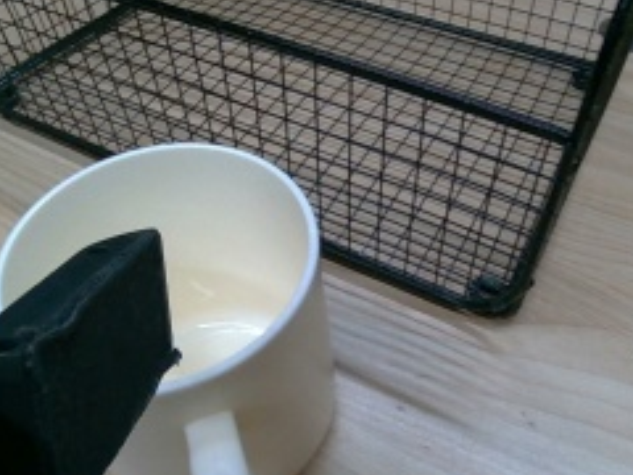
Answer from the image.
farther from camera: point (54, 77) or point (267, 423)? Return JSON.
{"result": "point (54, 77)"}
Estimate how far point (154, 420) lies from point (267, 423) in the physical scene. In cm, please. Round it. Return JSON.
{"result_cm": 3}
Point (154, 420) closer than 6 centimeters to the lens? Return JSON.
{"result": false}
